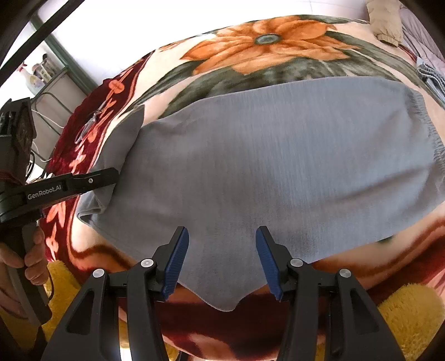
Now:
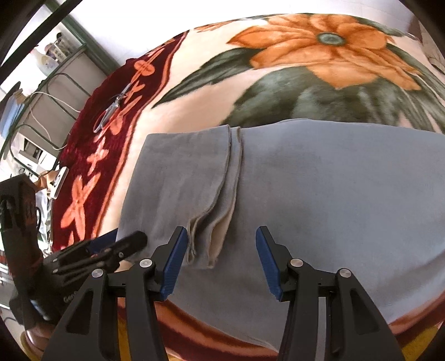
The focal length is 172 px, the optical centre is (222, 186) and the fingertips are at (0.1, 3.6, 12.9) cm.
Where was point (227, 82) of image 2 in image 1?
[170, 89]
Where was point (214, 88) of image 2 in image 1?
[161, 95]
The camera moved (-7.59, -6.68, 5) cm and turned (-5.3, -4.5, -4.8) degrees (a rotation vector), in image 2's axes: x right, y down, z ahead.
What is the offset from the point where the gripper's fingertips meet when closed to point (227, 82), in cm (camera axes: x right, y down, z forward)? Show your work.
In image 1: (170, 89)
Lens distortion: too large to triangulate
Depth ≈ 24.3 cm
Right of the camera ≈ 0.8 cm
Down from the camera ≈ -17.0 cm
From the fingertips = (right, down, depth) - fingertips = (0.8, -17.0, 24.3) - (0.1, 3.6, 12.9) = (0.7, -20.6, 11.4) cm
Between the fingers? no
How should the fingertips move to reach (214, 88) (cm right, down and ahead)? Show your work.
In image 1: (161, 95)
Lens distortion: too large to triangulate
Depth ≈ 24.6 cm
Right of the camera ≈ -1.3 cm
Down from the camera ≈ -15.9 cm
From the fingertips = (right, down, depth) - fingertips = (-1.3, -15.9, 24.6) - (0.1, 3.6, 12.9) = (-1.4, -19.5, 11.7) cm
Between the fingers? no
